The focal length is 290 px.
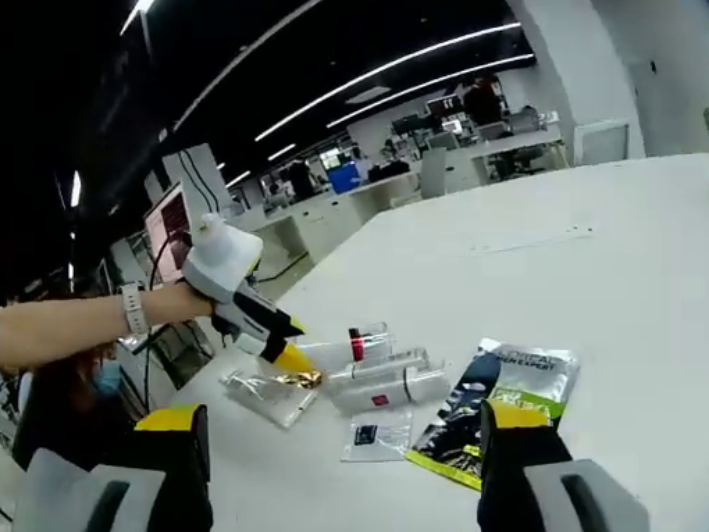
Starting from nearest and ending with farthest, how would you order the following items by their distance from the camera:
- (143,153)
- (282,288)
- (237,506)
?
(237,506) → (143,153) → (282,288)

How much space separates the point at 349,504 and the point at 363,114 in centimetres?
607.4

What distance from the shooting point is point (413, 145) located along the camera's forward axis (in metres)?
5.077

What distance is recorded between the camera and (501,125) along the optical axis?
9.762 feet

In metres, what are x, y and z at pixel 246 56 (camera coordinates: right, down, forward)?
(-1.167, -2.363, 2.491)

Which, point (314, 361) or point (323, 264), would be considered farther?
point (323, 264)

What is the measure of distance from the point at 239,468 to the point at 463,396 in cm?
25.3

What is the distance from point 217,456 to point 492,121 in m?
4.279

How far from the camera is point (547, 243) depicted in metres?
0.436

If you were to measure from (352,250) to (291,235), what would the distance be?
3223 mm

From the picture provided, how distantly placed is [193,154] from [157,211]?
14.498 feet

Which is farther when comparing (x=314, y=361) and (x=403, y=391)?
(x=314, y=361)

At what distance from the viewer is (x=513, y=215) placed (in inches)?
24.39

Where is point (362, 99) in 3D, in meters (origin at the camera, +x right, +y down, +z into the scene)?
(0.178, -3.345, 5.200)

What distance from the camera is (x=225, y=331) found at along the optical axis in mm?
285

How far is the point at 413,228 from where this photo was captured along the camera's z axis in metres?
0.836

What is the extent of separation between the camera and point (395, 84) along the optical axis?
15.837 feet

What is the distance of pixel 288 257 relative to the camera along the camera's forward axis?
400.9 centimetres

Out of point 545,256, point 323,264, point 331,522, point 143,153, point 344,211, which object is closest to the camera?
point 331,522

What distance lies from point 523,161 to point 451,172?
4.630 ft

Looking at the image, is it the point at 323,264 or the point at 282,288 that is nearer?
the point at 323,264

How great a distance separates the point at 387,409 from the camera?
0.273m

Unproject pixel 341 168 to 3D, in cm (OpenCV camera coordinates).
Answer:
(-12.8, -97.8, 283.3)
